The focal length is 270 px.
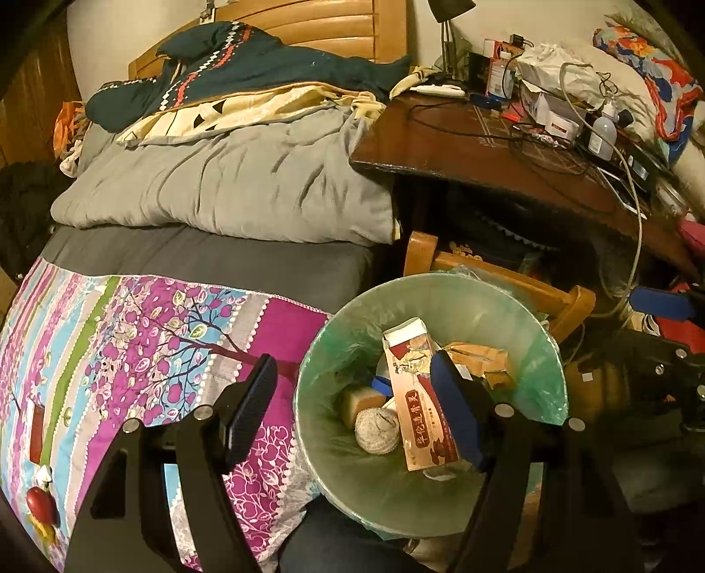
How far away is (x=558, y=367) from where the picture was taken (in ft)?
0.64

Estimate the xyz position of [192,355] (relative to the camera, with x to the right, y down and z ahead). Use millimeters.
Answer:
(-196, 78, 278)

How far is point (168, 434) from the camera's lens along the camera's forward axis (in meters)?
0.06

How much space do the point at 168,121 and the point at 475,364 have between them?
0.88m

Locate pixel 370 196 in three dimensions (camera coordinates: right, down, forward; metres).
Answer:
(0.021, -0.127, 0.349)

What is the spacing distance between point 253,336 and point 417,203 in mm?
339

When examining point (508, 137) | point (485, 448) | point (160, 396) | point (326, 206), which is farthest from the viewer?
point (508, 137)

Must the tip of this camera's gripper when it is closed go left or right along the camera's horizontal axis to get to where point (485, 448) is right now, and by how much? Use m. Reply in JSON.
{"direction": "right", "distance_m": 0.038}

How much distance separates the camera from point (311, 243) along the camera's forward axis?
0.39m

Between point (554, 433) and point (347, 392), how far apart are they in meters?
0.25

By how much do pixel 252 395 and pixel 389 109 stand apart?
0.57m

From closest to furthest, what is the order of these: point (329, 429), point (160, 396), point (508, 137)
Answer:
1. point (329, 429)
2. point (160, 396)
3. point (508, 137)

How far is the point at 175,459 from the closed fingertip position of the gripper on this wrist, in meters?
0.09

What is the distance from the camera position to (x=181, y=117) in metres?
0.50

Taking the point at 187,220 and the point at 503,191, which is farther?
the point at 187,220

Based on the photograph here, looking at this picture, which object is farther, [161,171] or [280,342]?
[161,171]

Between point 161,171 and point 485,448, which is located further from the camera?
point 161,171

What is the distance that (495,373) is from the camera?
23.7 cm

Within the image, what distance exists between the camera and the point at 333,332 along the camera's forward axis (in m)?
0.24

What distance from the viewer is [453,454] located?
0.691 feet

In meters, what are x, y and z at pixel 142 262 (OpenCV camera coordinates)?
(-0.407, -0.055, 0.400)

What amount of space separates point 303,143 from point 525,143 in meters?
0.41

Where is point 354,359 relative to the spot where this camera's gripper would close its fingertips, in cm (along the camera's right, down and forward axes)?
(-0.1, 4.0, 15.7)

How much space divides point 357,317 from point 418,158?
22.5 centimetres

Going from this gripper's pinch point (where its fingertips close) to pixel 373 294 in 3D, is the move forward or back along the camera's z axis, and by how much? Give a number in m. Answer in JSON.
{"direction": "forward", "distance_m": 0.125}

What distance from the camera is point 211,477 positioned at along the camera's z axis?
1.86 inches

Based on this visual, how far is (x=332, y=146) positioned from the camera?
0.35 m
